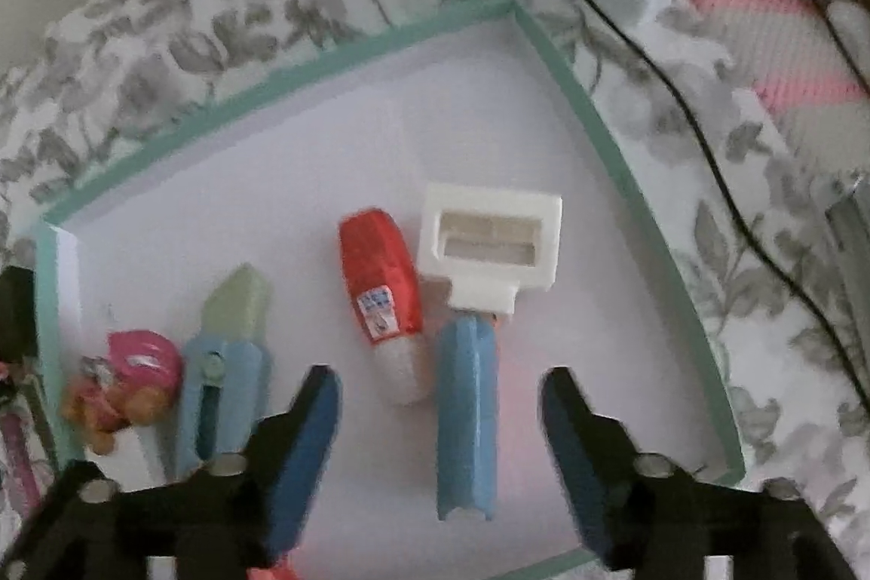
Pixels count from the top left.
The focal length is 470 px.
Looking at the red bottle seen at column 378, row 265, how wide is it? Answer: 1.0in
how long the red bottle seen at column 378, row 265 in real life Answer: 3.0in
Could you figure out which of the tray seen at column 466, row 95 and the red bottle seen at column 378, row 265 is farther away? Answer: The tray
